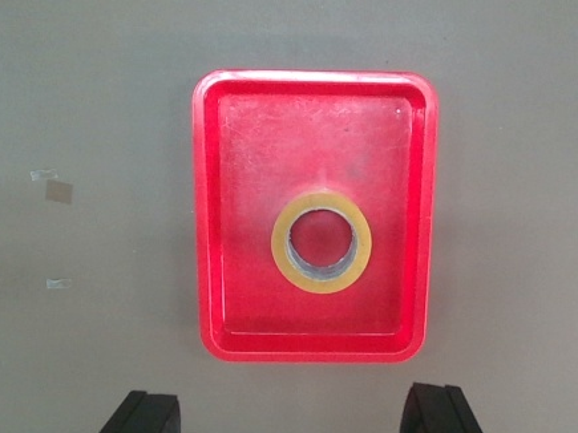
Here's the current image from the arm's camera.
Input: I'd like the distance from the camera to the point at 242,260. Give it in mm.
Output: 617 millimetres
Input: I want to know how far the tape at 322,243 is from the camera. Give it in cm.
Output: 60.8 centimetres
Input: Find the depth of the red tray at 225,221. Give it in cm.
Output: 61.0 centimetres
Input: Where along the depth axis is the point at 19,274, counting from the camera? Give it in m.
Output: 0.636 metres
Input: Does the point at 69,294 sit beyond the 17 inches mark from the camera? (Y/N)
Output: Y
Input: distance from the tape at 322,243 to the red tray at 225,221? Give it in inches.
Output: 4.6 inches
